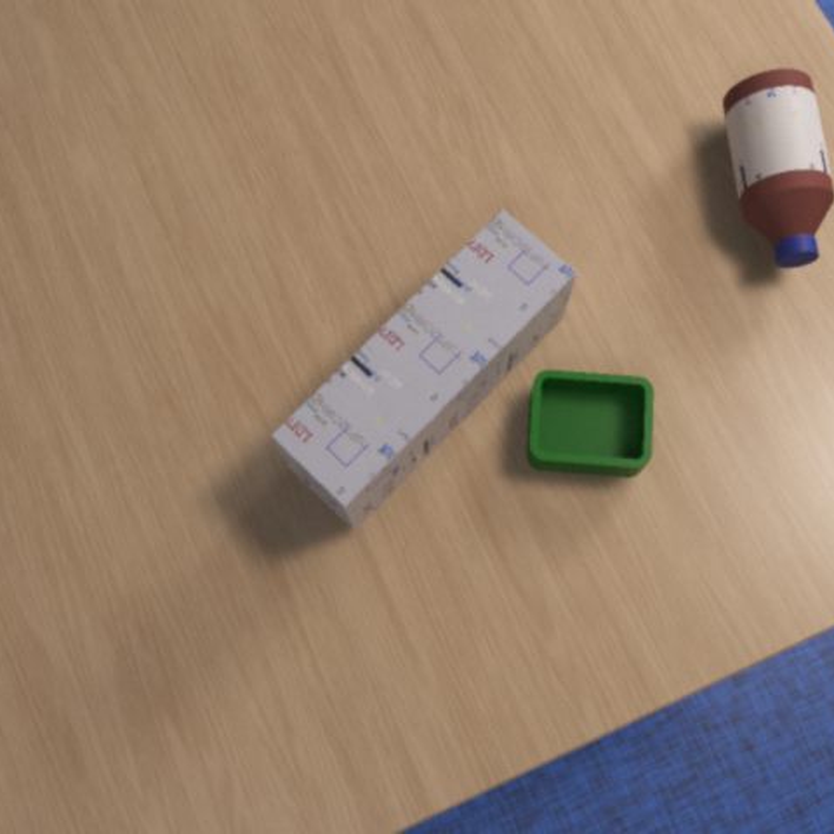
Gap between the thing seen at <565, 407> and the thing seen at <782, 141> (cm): 13.4
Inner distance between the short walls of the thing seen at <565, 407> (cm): 7.4
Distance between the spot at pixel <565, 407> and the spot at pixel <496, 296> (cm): 11.5
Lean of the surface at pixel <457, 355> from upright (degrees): 90
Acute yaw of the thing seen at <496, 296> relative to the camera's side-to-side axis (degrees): 46
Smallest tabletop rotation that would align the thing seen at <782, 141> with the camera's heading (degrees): 1
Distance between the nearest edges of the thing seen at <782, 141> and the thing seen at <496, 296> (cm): 15.2
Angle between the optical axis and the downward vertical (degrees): 16
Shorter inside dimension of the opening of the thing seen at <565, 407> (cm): 5.5
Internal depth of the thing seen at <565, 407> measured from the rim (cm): 2.7
